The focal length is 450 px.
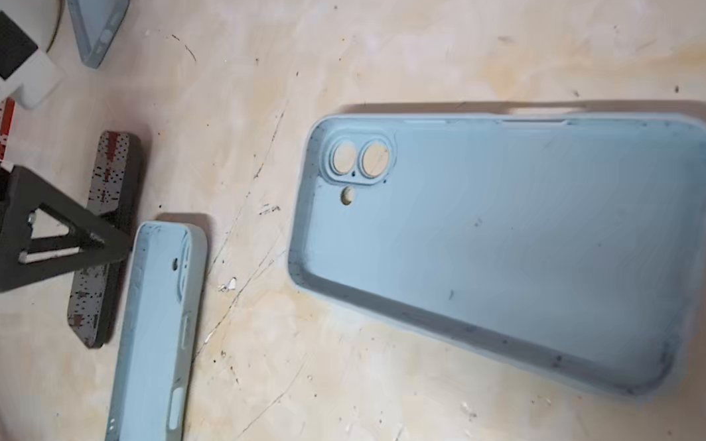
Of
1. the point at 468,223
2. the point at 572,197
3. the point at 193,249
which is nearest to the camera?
the point at 572,197

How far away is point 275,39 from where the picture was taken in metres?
0.251

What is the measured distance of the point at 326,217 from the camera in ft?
0.666

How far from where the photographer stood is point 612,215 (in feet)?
0.443

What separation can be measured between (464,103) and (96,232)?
0.779ft

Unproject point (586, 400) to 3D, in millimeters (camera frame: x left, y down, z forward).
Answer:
(-69, 51, 130)

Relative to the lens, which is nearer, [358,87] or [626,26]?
[626,26]

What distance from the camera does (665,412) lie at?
118 mm

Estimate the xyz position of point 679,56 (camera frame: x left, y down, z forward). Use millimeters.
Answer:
(-94, -43, 132)

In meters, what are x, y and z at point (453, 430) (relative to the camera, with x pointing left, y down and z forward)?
(-0.035, 0.069, 0.152)

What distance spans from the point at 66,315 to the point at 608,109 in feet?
1.342

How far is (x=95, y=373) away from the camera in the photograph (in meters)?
0.321

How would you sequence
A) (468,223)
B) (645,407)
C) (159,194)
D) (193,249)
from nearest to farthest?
1. (645,407)
2. (468,223)
3. (193,249)
4. (159,194)

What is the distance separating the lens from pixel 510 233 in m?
0.152

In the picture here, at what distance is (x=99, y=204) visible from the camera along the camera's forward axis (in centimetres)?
32.8

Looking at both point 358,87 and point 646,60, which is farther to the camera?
point 358,87

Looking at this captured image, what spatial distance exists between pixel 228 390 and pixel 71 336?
209 millimetres

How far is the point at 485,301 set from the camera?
15.4 centimetres

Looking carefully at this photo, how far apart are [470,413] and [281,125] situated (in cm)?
15.8

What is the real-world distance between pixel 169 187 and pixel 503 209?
224mm

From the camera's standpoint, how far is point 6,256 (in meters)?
0.242

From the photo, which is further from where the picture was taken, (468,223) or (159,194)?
(159,194)

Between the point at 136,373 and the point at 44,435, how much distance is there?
159mm
